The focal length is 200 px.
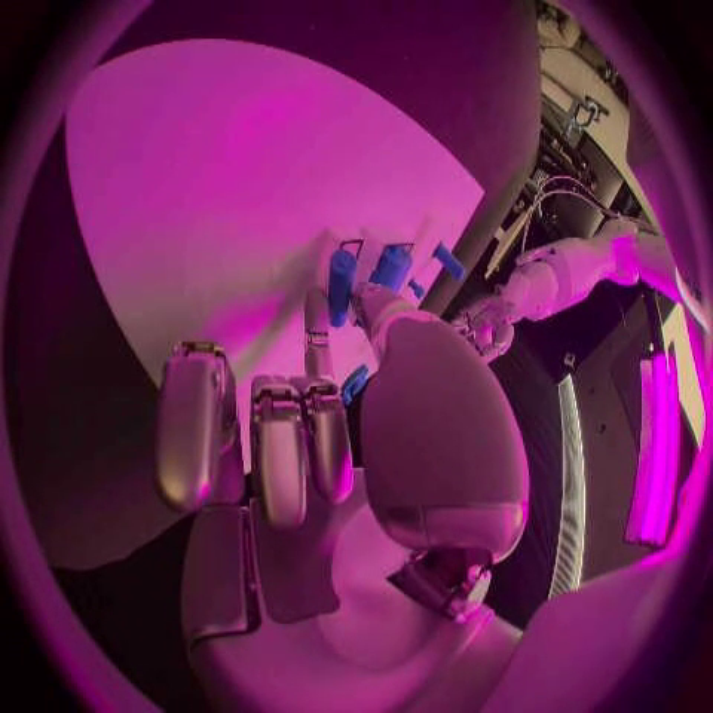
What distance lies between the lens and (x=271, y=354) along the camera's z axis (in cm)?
14.6

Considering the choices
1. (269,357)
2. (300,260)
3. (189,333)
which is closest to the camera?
(189,333)

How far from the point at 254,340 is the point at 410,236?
0.505 feet

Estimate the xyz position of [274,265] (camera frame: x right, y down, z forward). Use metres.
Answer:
(-0.041, -0.039, 0.098)

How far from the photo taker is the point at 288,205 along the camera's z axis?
8.2 cm

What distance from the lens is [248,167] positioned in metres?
0.058

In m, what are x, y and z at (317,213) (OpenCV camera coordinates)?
(-0.018, -0.061, 0.095)

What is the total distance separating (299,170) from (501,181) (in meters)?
0.403

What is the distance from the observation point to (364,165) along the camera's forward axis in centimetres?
9.2

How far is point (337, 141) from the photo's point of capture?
0.074 m

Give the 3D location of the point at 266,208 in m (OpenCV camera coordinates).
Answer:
(-0.038, -0.052, 0.075)

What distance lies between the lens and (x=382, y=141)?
87mm

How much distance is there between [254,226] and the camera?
77 millimetres

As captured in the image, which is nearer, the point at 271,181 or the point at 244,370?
the point at 271,181

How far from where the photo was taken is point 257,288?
10.0cm

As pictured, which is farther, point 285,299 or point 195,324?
point 285,299

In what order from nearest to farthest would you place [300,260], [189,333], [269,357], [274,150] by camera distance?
[274,150], [189,333], [300,260], [269,357]

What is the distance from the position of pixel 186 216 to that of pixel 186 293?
0.095 ft

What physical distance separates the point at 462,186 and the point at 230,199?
0.233 m

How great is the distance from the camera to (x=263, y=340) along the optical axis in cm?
13.0

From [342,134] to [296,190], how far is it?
0.104ft

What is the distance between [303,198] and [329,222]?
2.3 centimetres

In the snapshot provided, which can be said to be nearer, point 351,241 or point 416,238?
point 351,241
